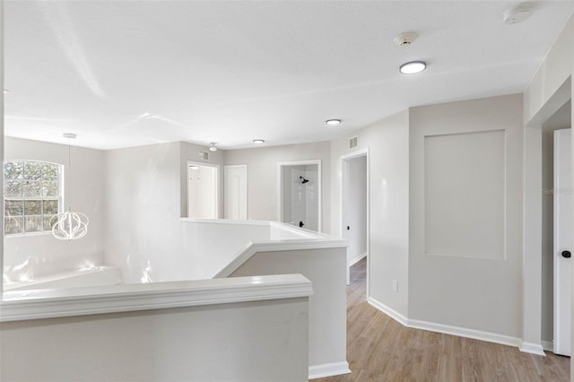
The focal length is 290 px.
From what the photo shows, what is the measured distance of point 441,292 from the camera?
3.07 m

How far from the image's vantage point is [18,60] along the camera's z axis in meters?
2.10

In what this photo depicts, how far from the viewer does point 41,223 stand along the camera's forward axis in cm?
523

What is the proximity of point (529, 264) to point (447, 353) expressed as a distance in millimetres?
1124

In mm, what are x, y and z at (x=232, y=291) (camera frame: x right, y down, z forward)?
(-228, 424, 1213)

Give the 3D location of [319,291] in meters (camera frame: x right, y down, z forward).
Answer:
(0.27, 0.83, 2.37)

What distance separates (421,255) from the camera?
317 centimetres

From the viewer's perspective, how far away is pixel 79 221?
17.6 feet

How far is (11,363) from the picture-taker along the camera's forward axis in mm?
1036

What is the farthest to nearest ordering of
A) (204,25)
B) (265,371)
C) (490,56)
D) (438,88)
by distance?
1. (438,88)
2. (490,56)
3. (204,25)
4. (265,371)

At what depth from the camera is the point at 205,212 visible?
7.08 m

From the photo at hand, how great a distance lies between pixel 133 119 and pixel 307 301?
3545 mm

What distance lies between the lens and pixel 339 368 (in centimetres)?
238

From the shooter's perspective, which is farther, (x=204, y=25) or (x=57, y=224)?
(x=57, y=224)

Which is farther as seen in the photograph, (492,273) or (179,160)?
(179,160)

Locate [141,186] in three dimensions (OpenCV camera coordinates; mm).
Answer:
(-2847, -79, 5633)

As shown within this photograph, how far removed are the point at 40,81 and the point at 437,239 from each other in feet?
13.4

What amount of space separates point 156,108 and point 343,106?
7.01 feet

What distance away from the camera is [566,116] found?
105 inches

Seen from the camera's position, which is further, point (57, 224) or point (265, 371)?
point (57, 224)

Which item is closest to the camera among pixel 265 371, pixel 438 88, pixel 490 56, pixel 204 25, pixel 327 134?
pixel 265 371

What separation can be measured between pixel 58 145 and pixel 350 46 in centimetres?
579

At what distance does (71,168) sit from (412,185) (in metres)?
6.04
